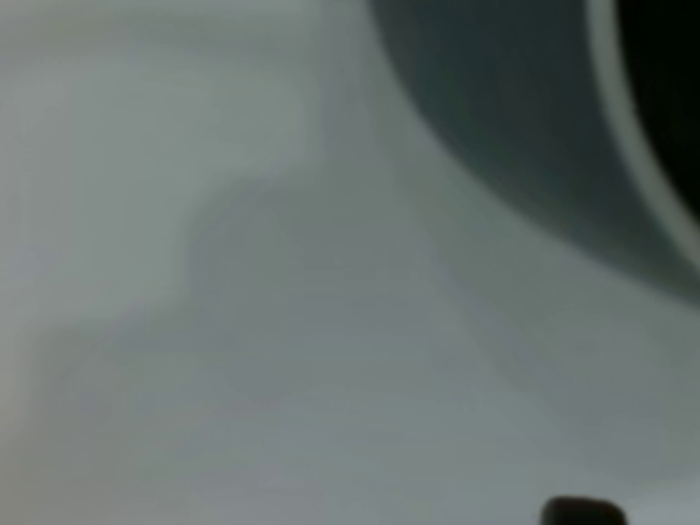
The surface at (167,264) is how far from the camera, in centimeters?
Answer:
22.2
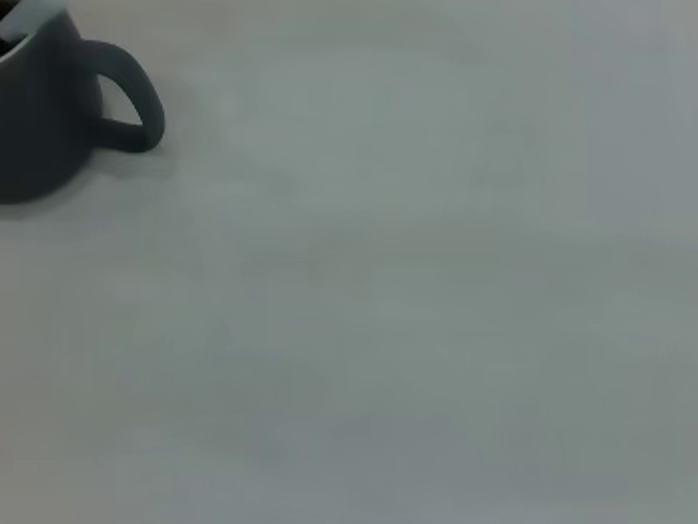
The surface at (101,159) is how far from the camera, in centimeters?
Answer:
60.6
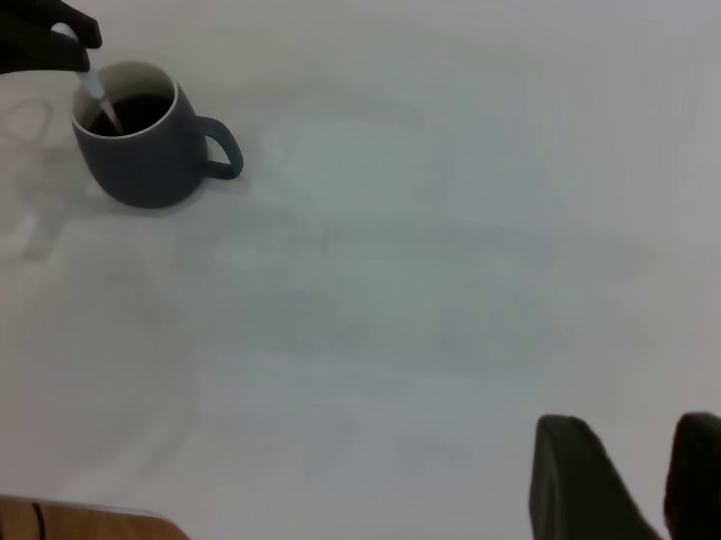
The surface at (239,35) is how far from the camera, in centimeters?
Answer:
69.3
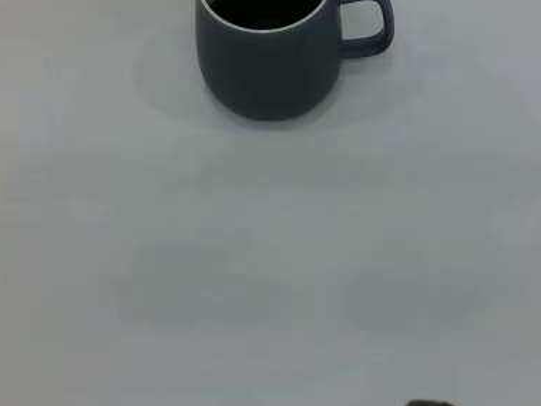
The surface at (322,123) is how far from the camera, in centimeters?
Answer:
58.8
